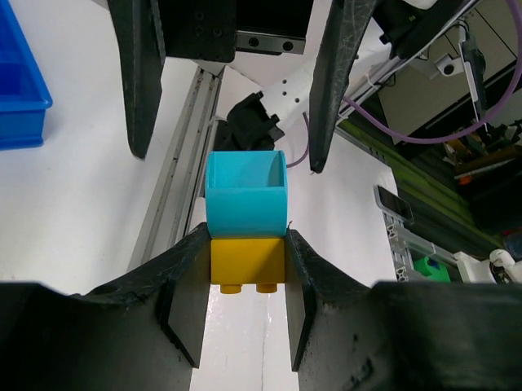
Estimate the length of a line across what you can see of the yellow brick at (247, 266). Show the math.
Physical size ≈ 1.9 cm
Edges: (247, 237), (248, 283)
Apparent size = √((248 - 247)² + (283 - 237)²) = 46 px
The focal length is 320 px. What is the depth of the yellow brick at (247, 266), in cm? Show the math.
Distance = focal length · physical size / apparent size = 320 · 1.9 / 46 = 13.2 cm
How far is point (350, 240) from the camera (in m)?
0.71
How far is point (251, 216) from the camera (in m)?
0.13
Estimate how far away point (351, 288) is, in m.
0.08
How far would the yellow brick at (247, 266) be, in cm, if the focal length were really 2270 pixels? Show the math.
Distance = focal length · physical size / apparent size = 2270 · 1.9 / 46 = 93.8 cm
